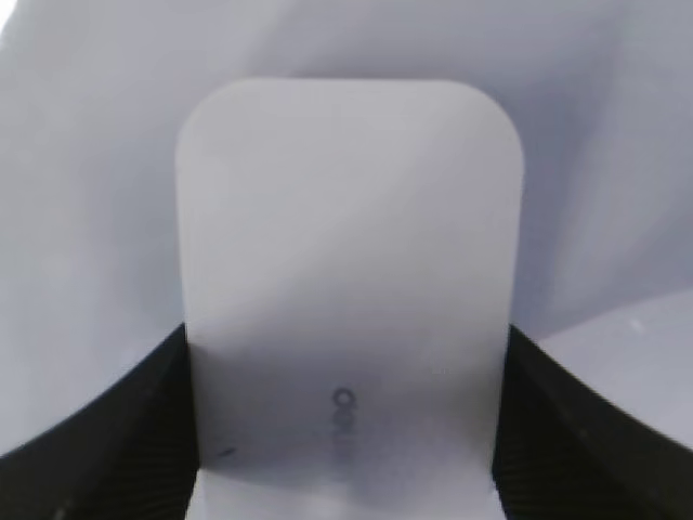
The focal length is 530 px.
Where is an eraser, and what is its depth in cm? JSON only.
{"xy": [347, 249], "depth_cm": 9.8}
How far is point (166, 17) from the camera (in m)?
0.118
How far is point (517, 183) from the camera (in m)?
0.096
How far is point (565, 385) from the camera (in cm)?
8.8
